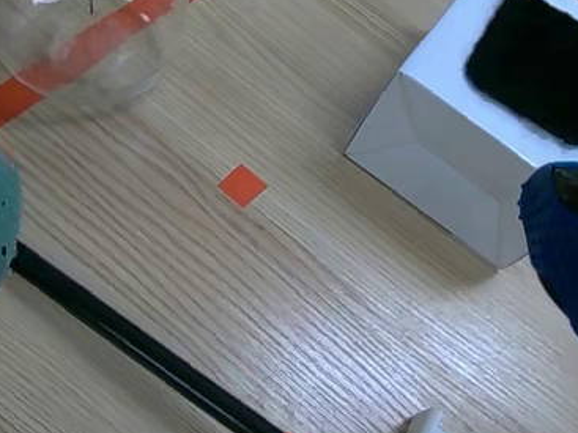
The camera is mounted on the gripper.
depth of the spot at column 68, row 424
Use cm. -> 25.8 cm
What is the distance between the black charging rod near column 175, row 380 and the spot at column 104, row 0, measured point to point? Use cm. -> 16.1 cm
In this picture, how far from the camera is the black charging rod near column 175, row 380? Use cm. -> 25.5 cm
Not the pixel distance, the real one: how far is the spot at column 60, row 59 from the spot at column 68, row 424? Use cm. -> 15.6 cm
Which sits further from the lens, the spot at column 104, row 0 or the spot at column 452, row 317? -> The spot at column 452, row 317
